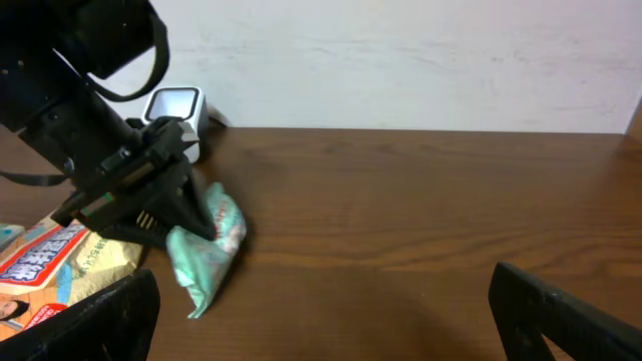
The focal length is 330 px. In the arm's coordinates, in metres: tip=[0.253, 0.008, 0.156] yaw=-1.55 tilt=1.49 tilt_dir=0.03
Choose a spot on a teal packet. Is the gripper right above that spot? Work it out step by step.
Teal packet: pixel (202, 257)
Going straight down, the gripper lands: below the picture
Offset right in the picture ≈ -0.100 m
Offset up in the picture ≈ 0.138 m
Picture right, in the arm's axes = (cos(yaw), sin(yaw)) = (cos(-1.55), sin(-1.55)) = (0.021, -1.000)
Picture up, in the arm's axes = (-sin(yaw), cos(yaw)) = (1.000, 0.021)
Move = offset right × picture right + offset up × picture up = -0.100 × (0.021, -1.000) + 0.138 × (1.000, 0.021) = (0.136, 0.103) m
New position = tip + move = (0.253, 0.008) + (0.136, 0.103) = (0.389, 0.111) m
Distance to move = √(0.136² + 0.103²) = 0.171 m
Lined up (within 0.02 m)? 0.171 ≥ 0.02, so no
